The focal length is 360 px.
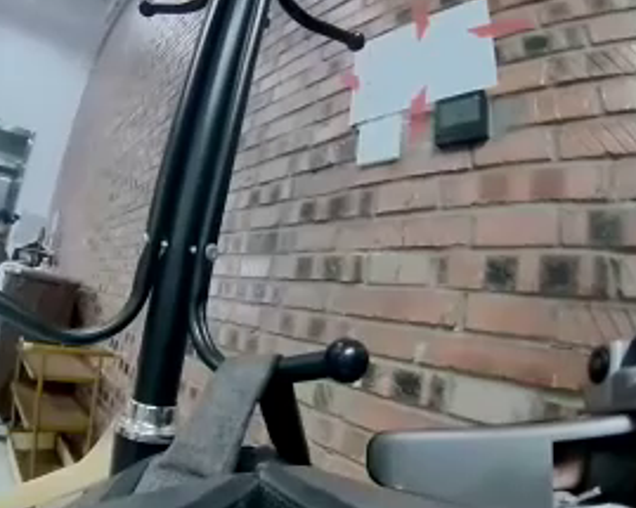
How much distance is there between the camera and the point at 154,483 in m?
0.115

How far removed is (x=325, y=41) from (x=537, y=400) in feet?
2.867

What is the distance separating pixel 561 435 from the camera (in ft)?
0.325

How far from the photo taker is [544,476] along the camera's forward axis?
0.314ft

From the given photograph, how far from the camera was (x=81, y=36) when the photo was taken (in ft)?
12.795

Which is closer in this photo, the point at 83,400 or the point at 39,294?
the point at 83,400

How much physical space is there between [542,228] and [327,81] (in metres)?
0.573

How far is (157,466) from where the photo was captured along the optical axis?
12.3cm

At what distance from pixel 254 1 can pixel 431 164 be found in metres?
0.400

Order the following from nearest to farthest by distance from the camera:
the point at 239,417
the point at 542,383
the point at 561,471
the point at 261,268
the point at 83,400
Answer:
the point at 561,471 → the point at 239,417 → the point at 542,383 → the point at 261,268 → the point at 83,400

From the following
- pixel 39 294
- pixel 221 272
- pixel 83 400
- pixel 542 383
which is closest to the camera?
pixel 542 383

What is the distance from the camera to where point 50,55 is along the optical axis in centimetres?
363.3

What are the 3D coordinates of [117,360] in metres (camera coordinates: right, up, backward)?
(-0.807, -0.423, -1.248)

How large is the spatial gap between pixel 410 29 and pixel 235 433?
791mm

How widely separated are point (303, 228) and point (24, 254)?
3.201 meters

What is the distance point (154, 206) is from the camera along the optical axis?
224mm

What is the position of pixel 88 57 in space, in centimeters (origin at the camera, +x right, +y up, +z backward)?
(-296.9, 279.1, -398.7)

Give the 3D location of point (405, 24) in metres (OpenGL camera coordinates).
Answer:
(0.190, 0.471, -0.690)

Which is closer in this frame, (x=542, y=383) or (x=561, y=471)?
(x=561, y=471)

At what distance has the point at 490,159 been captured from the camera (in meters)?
0.522

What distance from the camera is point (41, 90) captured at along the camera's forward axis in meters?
3.570

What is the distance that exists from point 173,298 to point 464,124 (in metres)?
0.526

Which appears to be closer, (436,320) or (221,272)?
(436,320)
